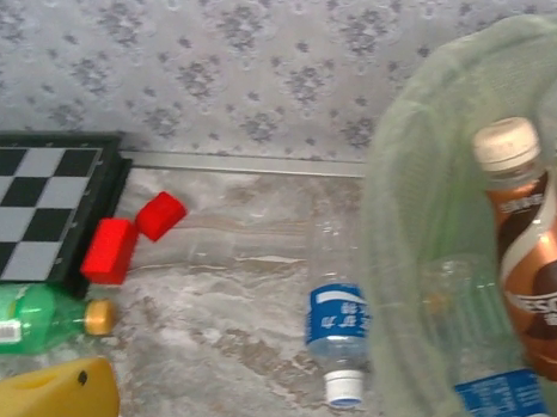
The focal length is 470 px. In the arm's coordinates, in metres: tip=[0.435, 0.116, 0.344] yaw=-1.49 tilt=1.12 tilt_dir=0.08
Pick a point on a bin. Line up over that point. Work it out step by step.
Bin: pixel (403, 273)
Going straight down, the gripper lands: below the picture
Gap right in the picture ≈ 0.019 m
Gap up in the picture ≈ 0.047 m
Picture right, in the arm's axes = (cos(yaw), sin(yaw)) = (cos(-1.49), sin(-1.49)) = (0.081, -0.997)
Picture up, in the arm's axes = (-sin(yaw), cos(yaw)) = (0.997, 0.081)
Move = gap right · picture right + gap up · picture up = 0.019 · (0.081, -0.997) + 0.047 · (0.997, 0.081) = (0.048, -0.015) m
New position = tip + move = (0.435, 0.116) + (0.048, -0.015) = (0.483, 0.101) m
Distance to move = √(0.048² + (-0.015)²) = 0.050 m
Lined up already (within 0.02 m)? 0.050 ≥ 0.02, so no
